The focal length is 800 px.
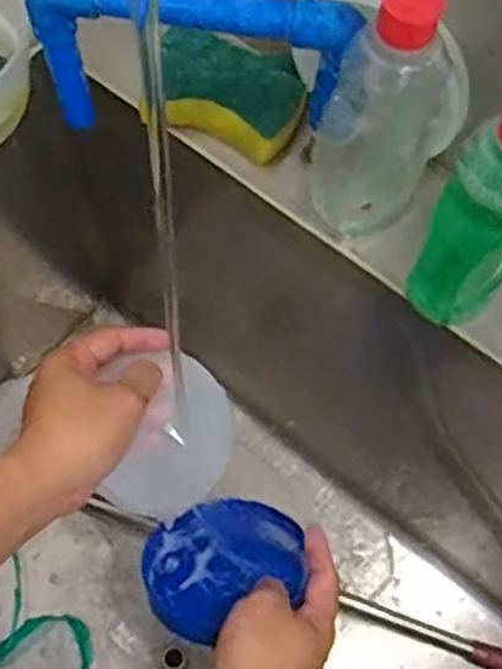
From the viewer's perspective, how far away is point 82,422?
1.470 feet

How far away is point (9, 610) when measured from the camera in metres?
0.726

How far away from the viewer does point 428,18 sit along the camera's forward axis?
35.0 cm

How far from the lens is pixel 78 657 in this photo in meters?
0.722

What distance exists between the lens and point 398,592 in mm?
776

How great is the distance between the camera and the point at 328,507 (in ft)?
2.586

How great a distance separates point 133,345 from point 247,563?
202 mm

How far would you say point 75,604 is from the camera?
0.736m

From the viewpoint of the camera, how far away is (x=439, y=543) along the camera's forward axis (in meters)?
0.806

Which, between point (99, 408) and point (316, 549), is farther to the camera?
point (316, 549)

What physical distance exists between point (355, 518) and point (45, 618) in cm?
30.6

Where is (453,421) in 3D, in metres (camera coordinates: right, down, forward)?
(0.199, 0.086, 0.795)

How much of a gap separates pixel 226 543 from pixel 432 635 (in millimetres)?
255

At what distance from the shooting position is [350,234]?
18.82 inches

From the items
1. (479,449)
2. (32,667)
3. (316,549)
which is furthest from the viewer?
(479,449)

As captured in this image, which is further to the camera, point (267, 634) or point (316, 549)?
point (316, 549)

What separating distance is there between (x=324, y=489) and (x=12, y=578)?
0.309 meters

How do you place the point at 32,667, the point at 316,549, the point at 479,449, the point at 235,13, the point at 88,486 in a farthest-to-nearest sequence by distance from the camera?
the point at 479,449 → the point at 32,667 → the point at 316,549 → the point at 88,486 → the point at 235,13

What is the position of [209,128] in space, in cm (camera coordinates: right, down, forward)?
(-2.6, -12.9, 49.4)

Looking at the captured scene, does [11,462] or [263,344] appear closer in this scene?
[11,462]

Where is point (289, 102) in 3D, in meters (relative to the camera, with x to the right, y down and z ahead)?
(0.024, -0.143, 0.487)

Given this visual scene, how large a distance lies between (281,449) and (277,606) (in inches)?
12.51

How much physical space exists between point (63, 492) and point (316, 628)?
0.606 feet
